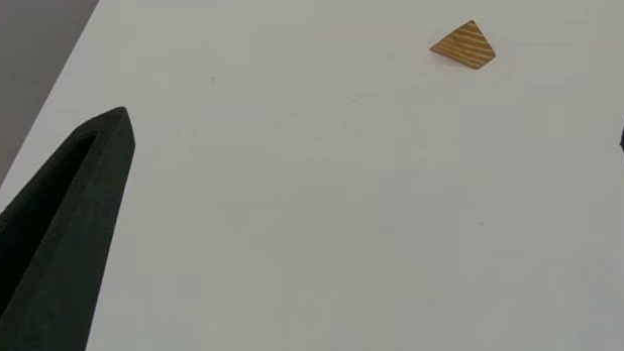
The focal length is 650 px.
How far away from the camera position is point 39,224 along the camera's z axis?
95mm

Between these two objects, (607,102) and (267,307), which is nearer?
(267,307)

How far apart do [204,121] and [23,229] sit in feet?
1.316

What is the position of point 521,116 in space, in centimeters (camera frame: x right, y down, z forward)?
(14.4, -4.1, 44.1)

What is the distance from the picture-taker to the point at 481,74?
0.484m

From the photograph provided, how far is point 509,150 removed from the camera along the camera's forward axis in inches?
16.48

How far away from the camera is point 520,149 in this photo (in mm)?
417

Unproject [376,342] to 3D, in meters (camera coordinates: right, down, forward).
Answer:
(0.033, 0.084, 0.329)

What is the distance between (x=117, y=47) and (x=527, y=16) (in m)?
0.361

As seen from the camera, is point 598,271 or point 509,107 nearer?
point 598,271

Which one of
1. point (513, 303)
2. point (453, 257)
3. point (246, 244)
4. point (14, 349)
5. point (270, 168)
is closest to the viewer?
point (14, 349)

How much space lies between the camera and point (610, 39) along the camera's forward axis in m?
0.495

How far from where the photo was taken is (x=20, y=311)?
0.258 ft

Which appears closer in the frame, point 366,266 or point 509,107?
point 366,266

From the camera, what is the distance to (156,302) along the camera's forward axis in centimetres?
36.8

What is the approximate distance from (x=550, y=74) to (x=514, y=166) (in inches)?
4.22

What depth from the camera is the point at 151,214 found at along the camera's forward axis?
1.388 feet

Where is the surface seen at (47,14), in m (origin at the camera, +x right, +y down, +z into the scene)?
(-0.312, -0.191, 0.776)

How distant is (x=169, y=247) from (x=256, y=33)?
24.8cm

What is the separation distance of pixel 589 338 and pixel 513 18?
311 millimetres

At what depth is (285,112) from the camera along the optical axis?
1.587ft

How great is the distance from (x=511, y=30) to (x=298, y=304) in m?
0.306

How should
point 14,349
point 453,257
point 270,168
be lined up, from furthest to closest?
point 270,168 > point 453,257 > point 14,349
